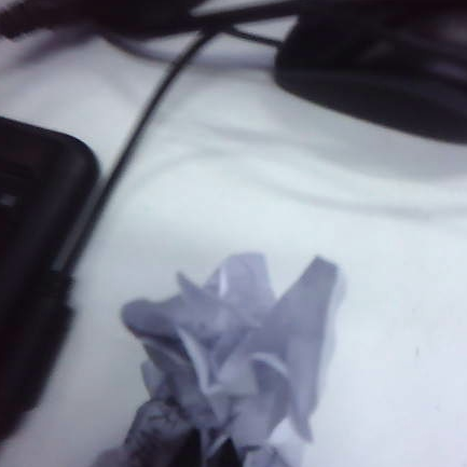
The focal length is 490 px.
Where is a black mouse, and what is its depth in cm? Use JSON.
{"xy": [445, 71], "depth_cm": 17.1}
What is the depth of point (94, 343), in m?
0.16
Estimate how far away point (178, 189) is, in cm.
19.2
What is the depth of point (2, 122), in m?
0.18
